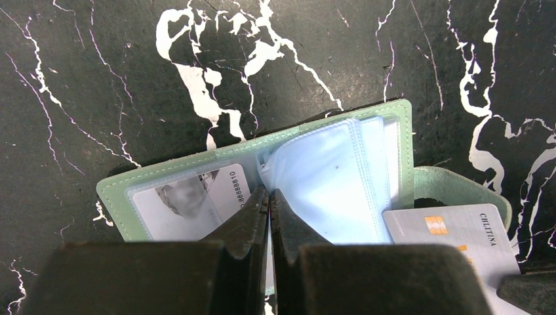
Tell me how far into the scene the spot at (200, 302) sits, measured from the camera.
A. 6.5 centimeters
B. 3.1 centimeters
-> B. 3.1 centimeters
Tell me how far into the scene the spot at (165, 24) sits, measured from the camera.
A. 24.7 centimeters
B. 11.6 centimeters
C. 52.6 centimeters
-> B. 11.6 centimeters
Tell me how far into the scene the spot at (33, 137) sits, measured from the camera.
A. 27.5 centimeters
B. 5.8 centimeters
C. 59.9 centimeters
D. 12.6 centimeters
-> D. 12.6 centimeters
